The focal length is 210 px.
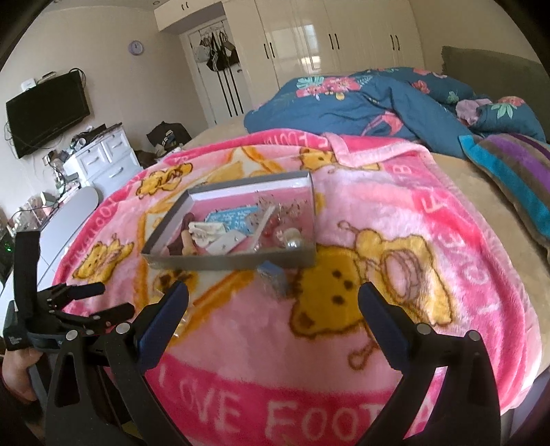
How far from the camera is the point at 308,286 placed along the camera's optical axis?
0.853 feet

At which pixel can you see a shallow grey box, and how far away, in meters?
(234, 262), 0.297 meters

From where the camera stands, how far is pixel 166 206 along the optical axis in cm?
53.0

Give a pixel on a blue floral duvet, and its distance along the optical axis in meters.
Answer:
(361, 103), 0.522 meters

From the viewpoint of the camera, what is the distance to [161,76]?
198.2 cm

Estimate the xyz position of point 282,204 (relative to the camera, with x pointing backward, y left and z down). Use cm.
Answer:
(-36.8, -1.6, -3.6)

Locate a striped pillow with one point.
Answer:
[516,172]

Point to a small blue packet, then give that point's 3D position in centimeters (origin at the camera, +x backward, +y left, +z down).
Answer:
(273, 276), at (-23.5, 0.0, 5.8)

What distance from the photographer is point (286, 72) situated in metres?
2.097

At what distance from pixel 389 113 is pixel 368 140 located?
167 millimetres

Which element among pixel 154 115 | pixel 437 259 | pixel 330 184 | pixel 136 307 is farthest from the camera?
pixel 154 115

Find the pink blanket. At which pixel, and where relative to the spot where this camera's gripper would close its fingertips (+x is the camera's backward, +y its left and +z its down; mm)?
[395,240], offset (-145, -179, -14)

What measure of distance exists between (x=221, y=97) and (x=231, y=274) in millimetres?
3491

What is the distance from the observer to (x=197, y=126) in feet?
9.671

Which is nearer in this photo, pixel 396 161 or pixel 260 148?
pixel 396 161

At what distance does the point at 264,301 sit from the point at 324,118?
53.3cm

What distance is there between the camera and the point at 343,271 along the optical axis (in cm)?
26.5

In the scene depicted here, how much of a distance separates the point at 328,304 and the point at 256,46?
284.1 centimetres

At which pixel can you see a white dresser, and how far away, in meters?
[103, 165], 1.137 meters

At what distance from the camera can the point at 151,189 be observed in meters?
0.642

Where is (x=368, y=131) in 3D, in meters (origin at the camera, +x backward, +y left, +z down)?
(-0.578, -0.303, -0.300)

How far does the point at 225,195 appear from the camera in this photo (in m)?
0.490
